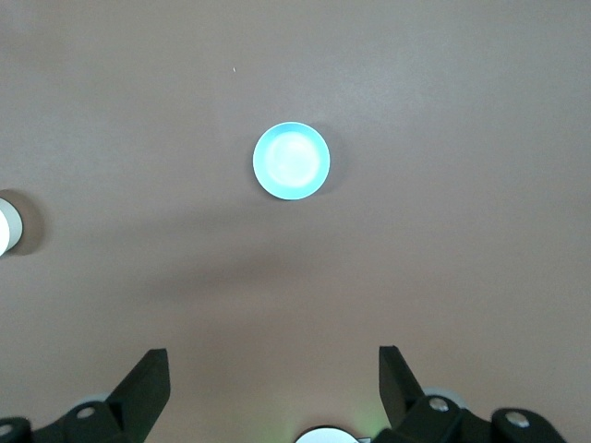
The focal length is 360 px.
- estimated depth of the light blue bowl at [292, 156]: 0.584 meters
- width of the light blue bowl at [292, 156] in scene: 0.121 meters
